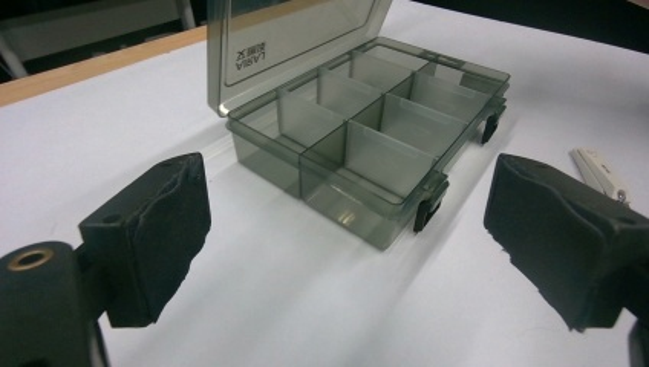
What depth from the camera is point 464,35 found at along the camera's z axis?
47.2cm

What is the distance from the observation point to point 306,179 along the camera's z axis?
0.657ft

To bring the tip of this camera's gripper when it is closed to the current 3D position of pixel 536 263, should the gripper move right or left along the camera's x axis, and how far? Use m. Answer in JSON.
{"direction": "right", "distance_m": 0.046}

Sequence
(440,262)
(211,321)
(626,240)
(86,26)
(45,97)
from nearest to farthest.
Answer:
(626,240) < (211,321) < (440,262) < (45,97) < (86,26)

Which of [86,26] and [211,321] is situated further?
[86,26]

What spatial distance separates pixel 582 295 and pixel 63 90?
40.5 centimetres

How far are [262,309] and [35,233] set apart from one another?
14.6 centimetres

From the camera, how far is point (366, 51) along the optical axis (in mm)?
316

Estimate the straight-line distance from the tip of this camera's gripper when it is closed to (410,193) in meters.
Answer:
0.07

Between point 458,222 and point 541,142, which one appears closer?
point 458,222

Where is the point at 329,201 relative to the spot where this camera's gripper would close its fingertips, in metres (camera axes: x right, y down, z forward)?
(-0.002, 0.015, 0.090)

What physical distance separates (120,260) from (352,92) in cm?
22.8

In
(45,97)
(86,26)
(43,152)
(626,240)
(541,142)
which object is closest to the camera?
(626,240)

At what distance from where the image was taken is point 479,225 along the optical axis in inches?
8.30

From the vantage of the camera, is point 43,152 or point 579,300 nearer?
point 579,300

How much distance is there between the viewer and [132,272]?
64 mm

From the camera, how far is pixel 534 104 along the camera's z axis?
12.97 inches

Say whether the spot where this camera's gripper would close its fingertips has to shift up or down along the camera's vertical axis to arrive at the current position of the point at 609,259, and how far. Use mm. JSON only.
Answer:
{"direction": "down", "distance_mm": 19}

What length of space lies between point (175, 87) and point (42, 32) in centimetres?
145.3

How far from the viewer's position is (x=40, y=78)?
0.37m

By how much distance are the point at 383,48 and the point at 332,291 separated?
24.3 centimetres

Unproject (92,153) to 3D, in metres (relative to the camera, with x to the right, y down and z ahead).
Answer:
(-0.176, -0.023, 0.250)

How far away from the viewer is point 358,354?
15.2cm

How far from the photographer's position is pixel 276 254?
0.625 feet

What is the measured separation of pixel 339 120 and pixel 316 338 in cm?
13.4

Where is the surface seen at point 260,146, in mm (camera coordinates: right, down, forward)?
(-39, -24, 206)

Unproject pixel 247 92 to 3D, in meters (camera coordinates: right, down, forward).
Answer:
(-0.054, -0.064, 0.232)
